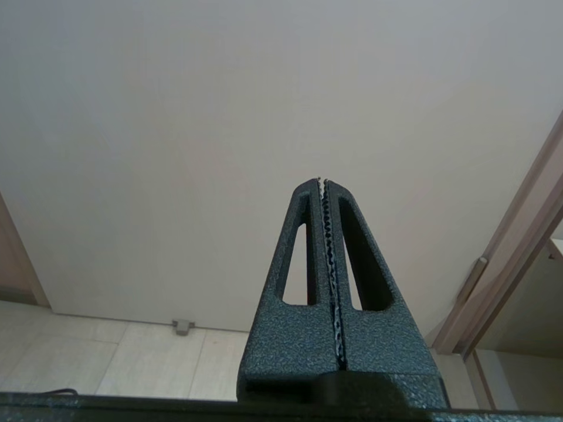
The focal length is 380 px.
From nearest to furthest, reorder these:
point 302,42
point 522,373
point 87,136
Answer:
point 302,42, point 87,136, point 522,373

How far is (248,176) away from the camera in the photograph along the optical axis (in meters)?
0.61

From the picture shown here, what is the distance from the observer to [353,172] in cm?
59.4

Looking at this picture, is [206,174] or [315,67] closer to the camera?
[315,67]

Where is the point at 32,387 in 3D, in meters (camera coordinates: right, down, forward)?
(-0.533, 0.378, 0.773)

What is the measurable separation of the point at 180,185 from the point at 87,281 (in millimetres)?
372

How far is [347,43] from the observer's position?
0.48 metres

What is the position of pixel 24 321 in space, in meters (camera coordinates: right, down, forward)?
(-0.617, 0.265, 0.871)

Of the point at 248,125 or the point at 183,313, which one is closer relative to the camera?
the point at 248,125

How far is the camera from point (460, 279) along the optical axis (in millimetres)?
720

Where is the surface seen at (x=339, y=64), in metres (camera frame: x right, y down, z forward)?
(0.078, -0.197, 0.495)

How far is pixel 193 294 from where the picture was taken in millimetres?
816

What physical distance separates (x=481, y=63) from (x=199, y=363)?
782 mm

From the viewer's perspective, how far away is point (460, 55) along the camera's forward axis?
47.4 centimetres

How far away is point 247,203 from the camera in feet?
2.13

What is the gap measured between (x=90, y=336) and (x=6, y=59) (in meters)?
0.61

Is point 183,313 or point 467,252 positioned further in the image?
point 183,313

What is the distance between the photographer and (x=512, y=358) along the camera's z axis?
79.1 cm

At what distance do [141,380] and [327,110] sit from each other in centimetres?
67.9

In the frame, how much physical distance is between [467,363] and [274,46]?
2.638ft

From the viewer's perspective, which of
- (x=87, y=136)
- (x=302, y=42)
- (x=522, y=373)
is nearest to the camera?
(x=302, y=42)

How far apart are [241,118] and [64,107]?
0.28 meters

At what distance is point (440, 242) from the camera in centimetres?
66.6
